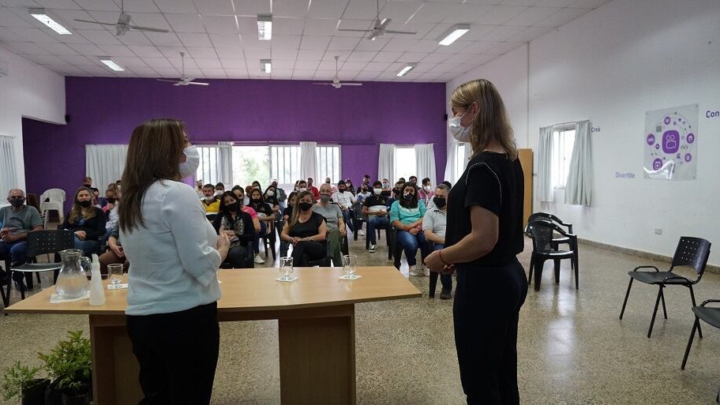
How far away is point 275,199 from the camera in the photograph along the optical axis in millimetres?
9767

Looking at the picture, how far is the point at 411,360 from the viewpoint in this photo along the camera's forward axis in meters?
3.42

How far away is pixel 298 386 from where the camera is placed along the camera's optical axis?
8.14ft

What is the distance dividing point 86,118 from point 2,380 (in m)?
12.1

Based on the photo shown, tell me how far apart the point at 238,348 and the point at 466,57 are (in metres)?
9.84

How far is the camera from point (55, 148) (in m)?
13.5

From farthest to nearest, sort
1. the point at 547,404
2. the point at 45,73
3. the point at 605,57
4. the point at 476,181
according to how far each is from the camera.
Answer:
1. the point at 45,73
2. the point at 605,57
3. the point at 547,404
4. the point at 476,181

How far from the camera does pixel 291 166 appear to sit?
14470 mm

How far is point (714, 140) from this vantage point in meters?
6.06

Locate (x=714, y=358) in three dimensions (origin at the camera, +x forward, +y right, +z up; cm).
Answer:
(335, 253, -112)

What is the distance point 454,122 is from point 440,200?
3.47 m

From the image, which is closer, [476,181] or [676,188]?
[476,181]

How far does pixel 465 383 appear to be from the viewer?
174 cm

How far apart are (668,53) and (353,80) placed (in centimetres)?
919

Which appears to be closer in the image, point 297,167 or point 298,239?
point 298,239

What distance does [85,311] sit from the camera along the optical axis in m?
2.17

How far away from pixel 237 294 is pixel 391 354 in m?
1.58

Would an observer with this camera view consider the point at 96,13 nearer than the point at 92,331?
No

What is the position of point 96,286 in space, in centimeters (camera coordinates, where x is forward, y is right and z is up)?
(222, -122, -39)

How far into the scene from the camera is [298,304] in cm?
220

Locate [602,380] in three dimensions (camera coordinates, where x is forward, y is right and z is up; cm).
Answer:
(305, 158, -115)

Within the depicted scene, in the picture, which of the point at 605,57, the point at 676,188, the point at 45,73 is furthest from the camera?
the point at 45,73

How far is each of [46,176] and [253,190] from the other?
29.3 ft
